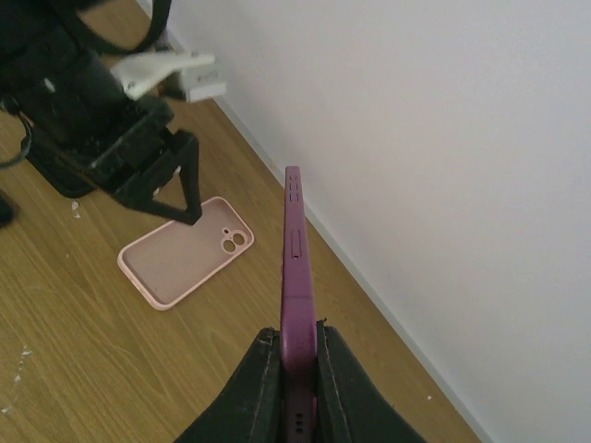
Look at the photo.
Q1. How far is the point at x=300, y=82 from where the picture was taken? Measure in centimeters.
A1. ~48.5 cm

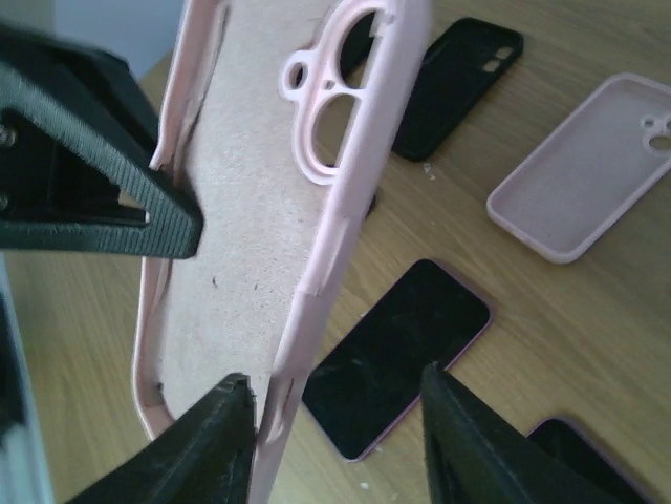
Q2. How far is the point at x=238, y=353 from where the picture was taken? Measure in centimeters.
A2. ~11.9 cm

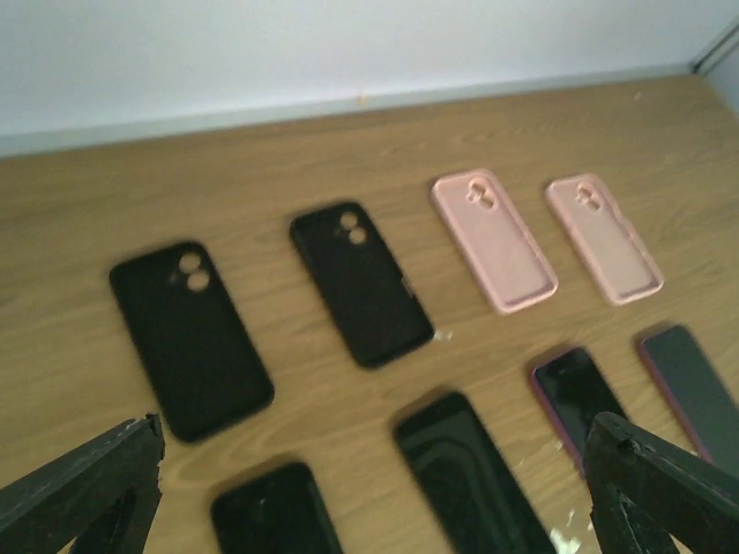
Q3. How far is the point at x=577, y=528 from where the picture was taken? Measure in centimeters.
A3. ~35.5 cm

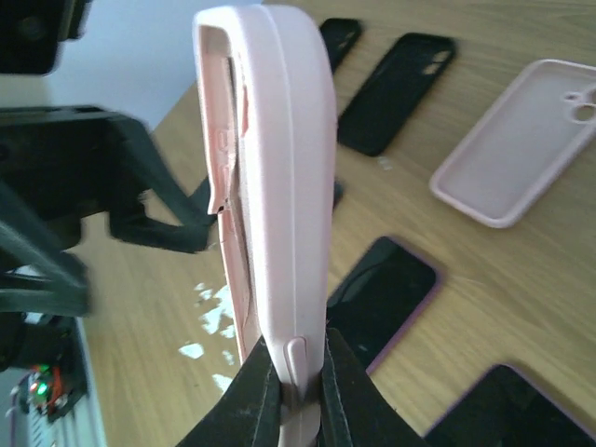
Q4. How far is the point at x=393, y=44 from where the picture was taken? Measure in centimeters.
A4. ~42.5 cm

